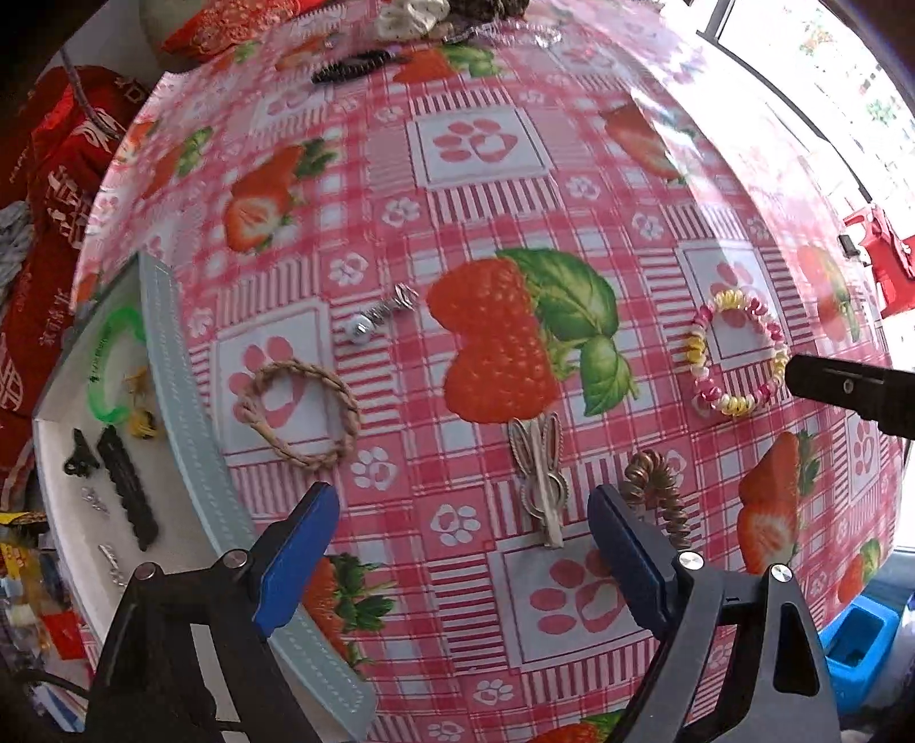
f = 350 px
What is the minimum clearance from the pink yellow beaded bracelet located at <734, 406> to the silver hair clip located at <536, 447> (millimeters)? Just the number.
69
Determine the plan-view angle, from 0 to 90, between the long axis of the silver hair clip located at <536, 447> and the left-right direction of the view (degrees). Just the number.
83
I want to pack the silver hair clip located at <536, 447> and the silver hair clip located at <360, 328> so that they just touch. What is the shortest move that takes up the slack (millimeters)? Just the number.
64
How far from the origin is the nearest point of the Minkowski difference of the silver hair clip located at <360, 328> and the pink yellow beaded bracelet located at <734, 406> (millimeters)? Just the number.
127
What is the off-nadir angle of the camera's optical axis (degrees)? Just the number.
12
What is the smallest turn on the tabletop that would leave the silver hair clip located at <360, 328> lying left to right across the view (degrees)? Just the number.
39
